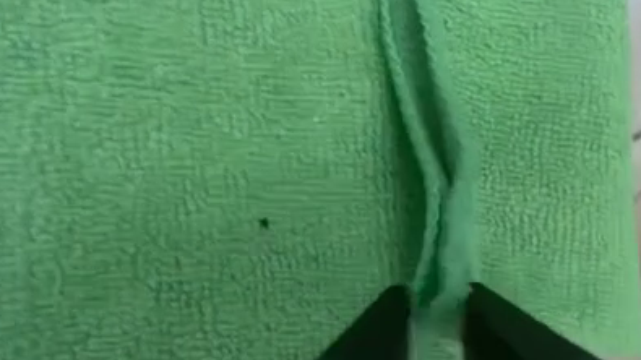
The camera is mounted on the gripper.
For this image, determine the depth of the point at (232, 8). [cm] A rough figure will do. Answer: Around 11cm
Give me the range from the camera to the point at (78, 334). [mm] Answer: Around 96mm
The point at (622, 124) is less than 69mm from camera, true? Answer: No
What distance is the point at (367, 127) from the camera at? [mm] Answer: Around 116mm
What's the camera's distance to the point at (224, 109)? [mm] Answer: Around 109mm
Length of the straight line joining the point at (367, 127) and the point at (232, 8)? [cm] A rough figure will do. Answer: Around 4cm
